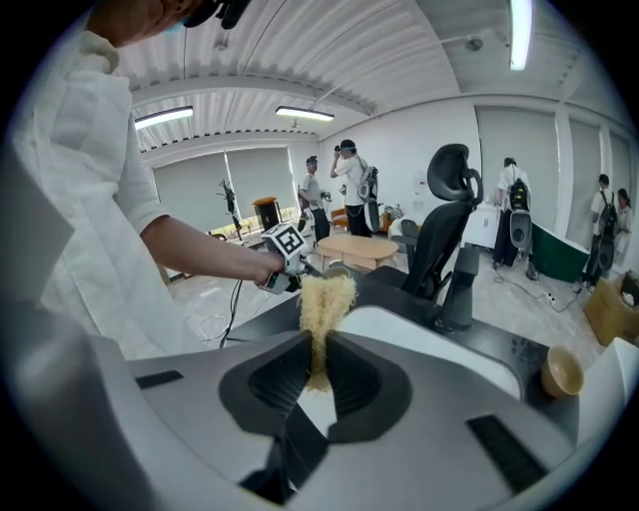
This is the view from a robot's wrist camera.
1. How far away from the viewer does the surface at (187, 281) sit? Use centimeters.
~242 centimeters
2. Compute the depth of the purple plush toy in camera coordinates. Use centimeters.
I'd need a view that shows the purple plush toy, and this one doesn't.
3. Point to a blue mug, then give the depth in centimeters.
I can't see the blue mug here.
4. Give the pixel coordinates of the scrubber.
(322, 295)
